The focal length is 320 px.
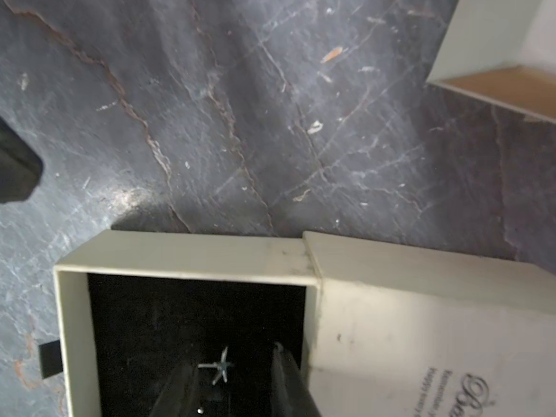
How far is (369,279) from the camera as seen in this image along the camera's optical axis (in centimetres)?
8.8

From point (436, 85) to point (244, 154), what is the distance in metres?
0.06

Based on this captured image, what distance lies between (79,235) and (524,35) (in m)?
0.14

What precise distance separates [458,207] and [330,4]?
76 millimetres

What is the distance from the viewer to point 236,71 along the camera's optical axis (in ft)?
0.34

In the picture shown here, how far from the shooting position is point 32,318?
0.388 ft

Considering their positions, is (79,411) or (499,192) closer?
(79,411)

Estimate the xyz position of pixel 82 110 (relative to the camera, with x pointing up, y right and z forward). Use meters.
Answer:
(0.032, -0.068, 0.102)

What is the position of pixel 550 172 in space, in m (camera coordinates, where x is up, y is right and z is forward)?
(0.011, 0.087, 0.118)

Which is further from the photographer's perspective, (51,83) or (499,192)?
(499,192)

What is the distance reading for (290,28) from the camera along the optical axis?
0.333 feet

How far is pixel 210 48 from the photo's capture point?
0.330 feet

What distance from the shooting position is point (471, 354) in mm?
90

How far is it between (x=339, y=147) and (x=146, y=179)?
0.07 m

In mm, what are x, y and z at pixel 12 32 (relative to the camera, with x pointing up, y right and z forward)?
(55, -90, 94)

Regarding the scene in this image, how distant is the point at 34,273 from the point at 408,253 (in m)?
0.14

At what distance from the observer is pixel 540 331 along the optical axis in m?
0.09

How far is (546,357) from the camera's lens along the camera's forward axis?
92 mm

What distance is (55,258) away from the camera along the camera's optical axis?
11.3cm
